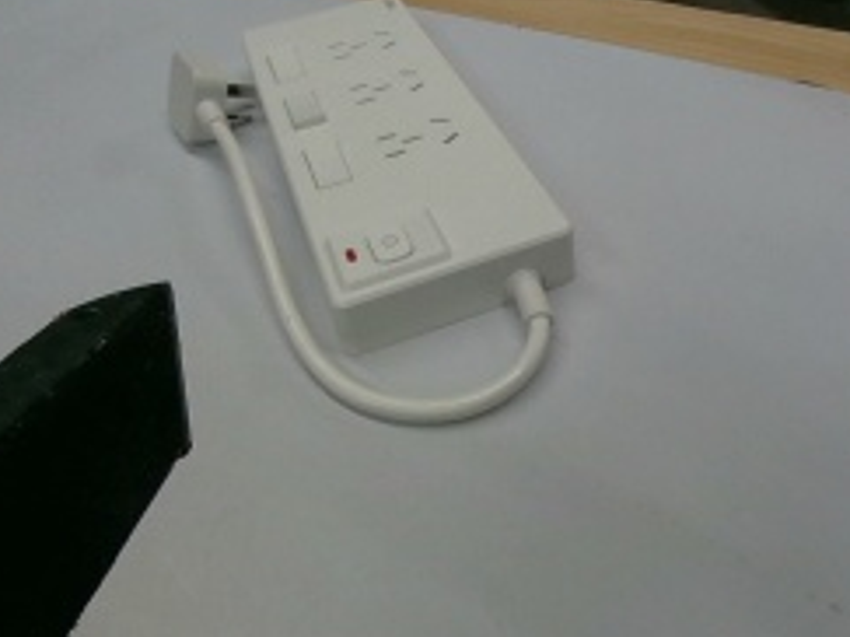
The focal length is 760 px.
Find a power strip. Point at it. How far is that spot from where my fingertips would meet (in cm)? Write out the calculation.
Where the fingertips would meet: at (524, 302), depth ≈ 11.2 cm
Power strip: at (431, 215), depth ≈ 27.0 cm
Ahead = object depth - fingertip depth = 27.0 - 11.2 = 15.8 cm
Right of the fingertips ≈ -2.0 cm
Down from the fingertips ≈ -2.2 cm
Straight-line distance = √(ahead² + right² + down²) = √(15.8² + (-2.0)² + (-2.2)²) = 16.1 cm
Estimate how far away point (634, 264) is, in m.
0.278
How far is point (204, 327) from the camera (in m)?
0.275
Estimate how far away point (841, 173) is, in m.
0.304
